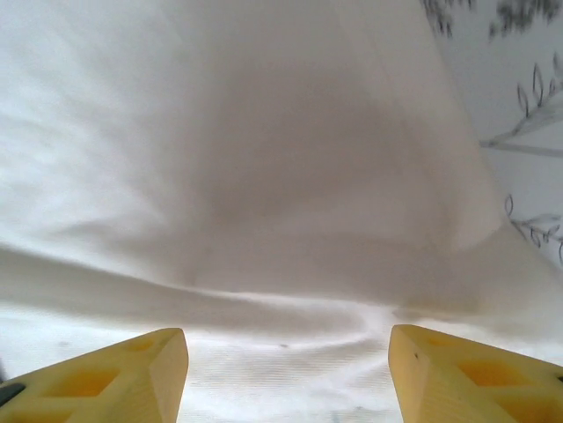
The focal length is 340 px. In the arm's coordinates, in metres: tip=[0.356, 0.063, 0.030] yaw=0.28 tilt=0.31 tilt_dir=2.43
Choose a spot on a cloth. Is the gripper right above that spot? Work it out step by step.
Cloth: pixel (257, 176)
Where the gripper would land: (297, 312)
Gap right in the picture ≈ -0.012 m
Gap up in the picture ≈ 0.043 m
Picture right, in the arm's axes = (cos(yaw), sin(yaw)) = (cos(0.28), sin(0.28)) = (0.961, 0.276)
Picture up, in the arm's axes = (-sin(yaw), cos(yaw)) = (-0.276, 0.961)
Move = gap right * picture right + gap up * picture up = -0.012 * (0.961, 0.276) + 0.043 * (-0.276, 0.961) = (-0.023, 0.038) m
Goal = tip + move = (0.356, 0.063) + (-0.023, 0.038) = (0.333, 0.101) m
Distance to move = sqrt((-0.023)^2 + 0.038^2) = 0.044 m
Lined up (within 0.02 m)? 0.044 >= 0.02, so no
